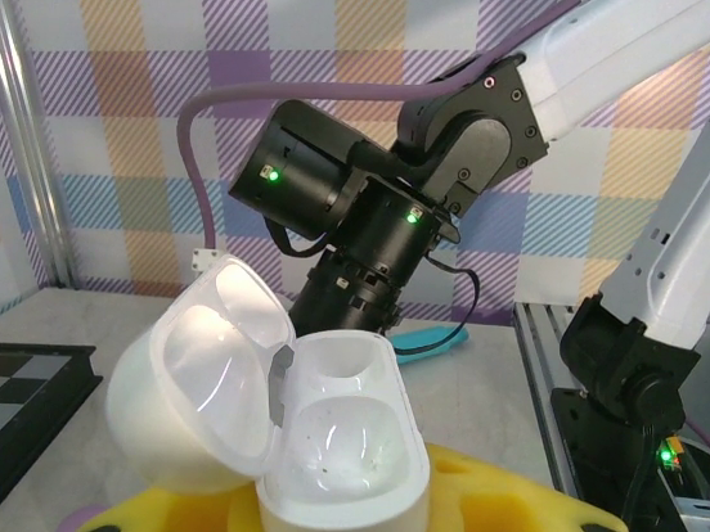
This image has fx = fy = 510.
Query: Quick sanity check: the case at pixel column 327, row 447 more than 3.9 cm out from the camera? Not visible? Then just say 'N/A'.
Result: yes
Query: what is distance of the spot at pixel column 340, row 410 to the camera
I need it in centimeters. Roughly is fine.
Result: approx. 7 cm
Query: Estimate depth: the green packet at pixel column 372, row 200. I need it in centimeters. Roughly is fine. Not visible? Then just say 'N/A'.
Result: N/A
